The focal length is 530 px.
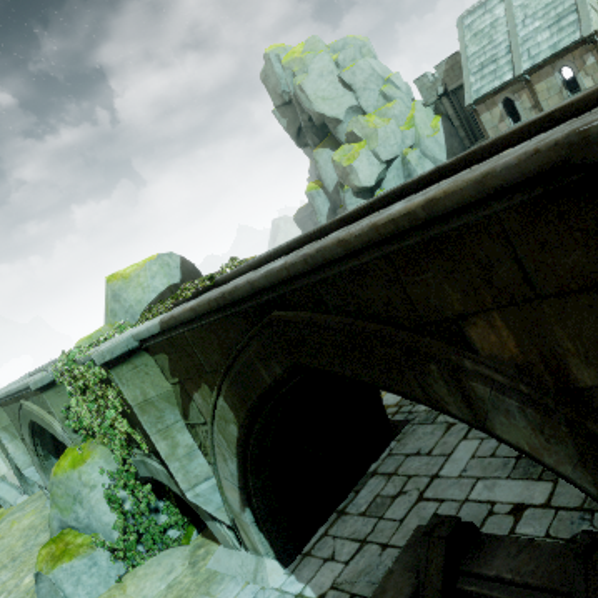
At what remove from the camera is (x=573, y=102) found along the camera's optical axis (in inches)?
249

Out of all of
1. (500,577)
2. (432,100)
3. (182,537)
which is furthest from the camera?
(432,100)

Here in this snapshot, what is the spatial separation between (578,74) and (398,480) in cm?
3050

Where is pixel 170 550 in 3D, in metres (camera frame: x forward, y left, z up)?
(12.61, 2.92, -5.72)

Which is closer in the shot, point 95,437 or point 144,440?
point 144,440

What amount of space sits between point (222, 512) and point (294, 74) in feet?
140

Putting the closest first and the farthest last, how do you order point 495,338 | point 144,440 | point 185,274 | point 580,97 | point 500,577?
1. point 495,338
2. point 580,97
3. point 500,577
4. point 144,440
5. point 185,274

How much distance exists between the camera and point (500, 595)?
6967mm

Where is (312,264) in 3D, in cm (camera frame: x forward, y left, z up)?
(547, -14, 38)

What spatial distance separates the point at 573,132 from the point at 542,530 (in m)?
6.16

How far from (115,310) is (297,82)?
112ft

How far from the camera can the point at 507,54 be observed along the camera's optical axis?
33.9 metres

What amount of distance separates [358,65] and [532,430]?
142 ft

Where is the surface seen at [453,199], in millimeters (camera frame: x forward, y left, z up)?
(4073, -1206, 787)

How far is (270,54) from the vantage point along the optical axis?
5057cm

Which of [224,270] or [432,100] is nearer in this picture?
[224,270]

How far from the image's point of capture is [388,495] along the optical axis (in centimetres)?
1020

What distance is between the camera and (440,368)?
5009mm

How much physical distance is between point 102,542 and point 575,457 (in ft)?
36.4

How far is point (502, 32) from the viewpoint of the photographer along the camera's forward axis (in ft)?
113

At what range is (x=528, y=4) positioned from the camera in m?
33.0

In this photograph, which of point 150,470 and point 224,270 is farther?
point 224,270

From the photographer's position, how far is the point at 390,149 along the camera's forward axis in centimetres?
4097
